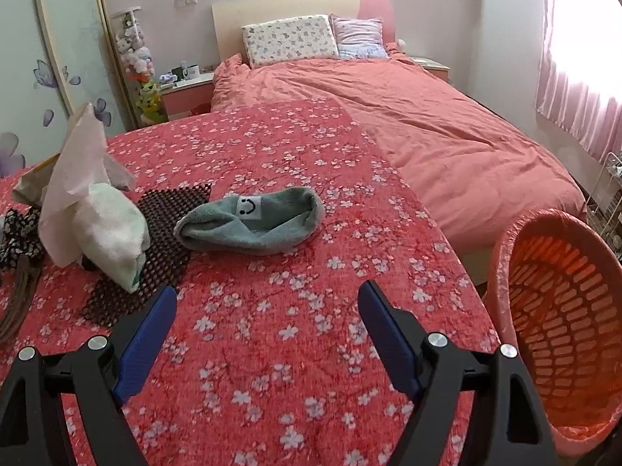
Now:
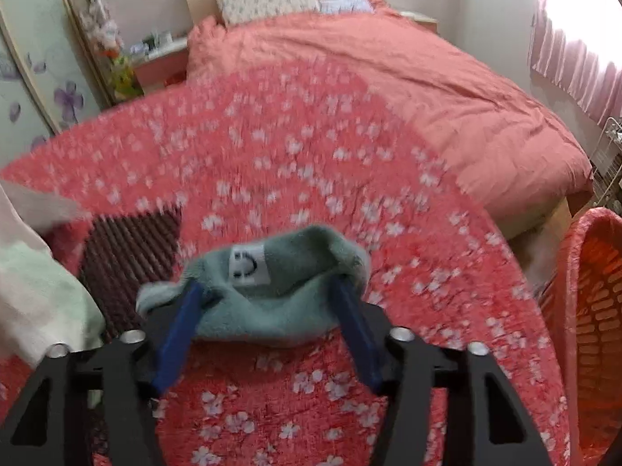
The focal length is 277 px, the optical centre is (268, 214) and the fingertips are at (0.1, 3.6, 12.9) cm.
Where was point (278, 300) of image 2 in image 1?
[265, 230]
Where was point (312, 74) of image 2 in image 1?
[312, 111]
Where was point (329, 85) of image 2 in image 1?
[322, 119]
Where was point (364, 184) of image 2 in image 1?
[332, 179]
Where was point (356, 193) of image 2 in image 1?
[325, 183]
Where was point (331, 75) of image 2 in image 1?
[326, 112]
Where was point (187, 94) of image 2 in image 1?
[217, 119]
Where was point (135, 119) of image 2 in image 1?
[176, 132]
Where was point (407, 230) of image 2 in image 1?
[355, 205]
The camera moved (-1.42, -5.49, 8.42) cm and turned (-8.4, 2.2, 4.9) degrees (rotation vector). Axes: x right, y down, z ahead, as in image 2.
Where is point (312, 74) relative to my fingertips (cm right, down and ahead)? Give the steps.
Same point in image 1: (312, 111)
Lens distortion: too large to triangulate
Estimated depth ≈ 27.2 cm
Right of the camera ≈ 4.8 cm
Down from the camera ≈ -15.3 cm
Offset = (right, down, depth) - fingertips = (4.8, -15.3, 27.2) - (0.1, 3.6, 12.9) = (4.7, -18.9, 14.3) cm
Between the fingers? no
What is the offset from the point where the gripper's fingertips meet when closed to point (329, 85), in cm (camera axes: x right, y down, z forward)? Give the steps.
Same point in image 1: (322, 119)
Lens distortion: too large to triangulate
Estimated depth ≈ 25.1 cm
Right of the camera ≈ 6.0 cm
Down from the camera ≈ -12.9 cm
Offset = (right, down, depth) - fingertips = (6.0, -12.9, 25.1) - (0.1, 3.6, 12.9) = (5.9, -16.5, 12.2) cm
Between the fingers? no
